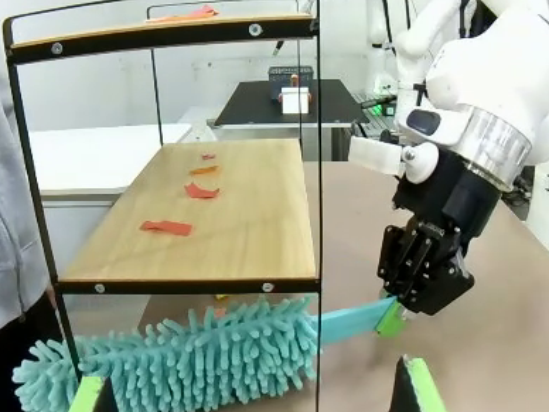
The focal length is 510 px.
<question>In this picture, how far from the camera is the spot at pixel (232, 340)? (Unit: mm) Number only.</question>
<answer>438</answer>
<question>how far away is the spot at pixel (299, 115) from the camera in this shot
(Unit: mm) Number only.</question>
<answer>2079</answer>
<question>closer to camera: the spot at pixel (203, 221) or the spot at pixel (128, 115)?</question>
<answer>spot at pixel (203, 221)</answer>
